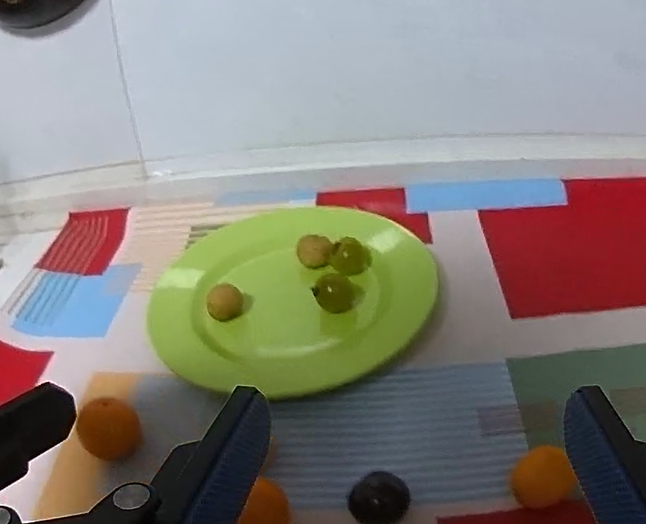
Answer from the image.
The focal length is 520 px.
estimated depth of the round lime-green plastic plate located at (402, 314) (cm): 34.0
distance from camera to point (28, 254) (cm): 52.3
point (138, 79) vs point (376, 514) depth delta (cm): 24.6
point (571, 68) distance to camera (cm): 41.8
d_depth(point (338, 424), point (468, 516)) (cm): 6.3
